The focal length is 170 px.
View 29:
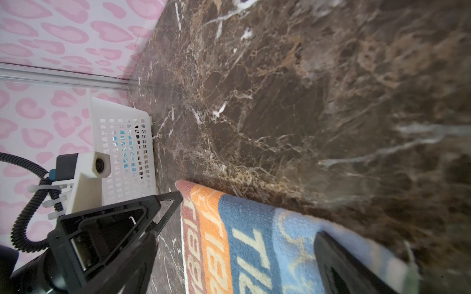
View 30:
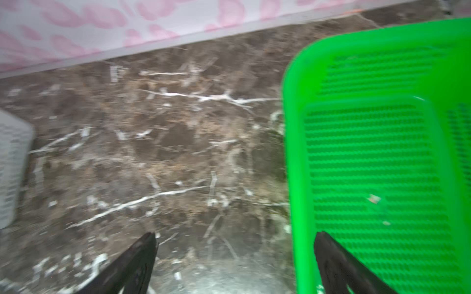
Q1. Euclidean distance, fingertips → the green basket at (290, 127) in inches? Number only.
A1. 5.1

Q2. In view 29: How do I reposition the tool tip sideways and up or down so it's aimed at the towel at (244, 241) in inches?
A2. right by 0.4, down by 1.9

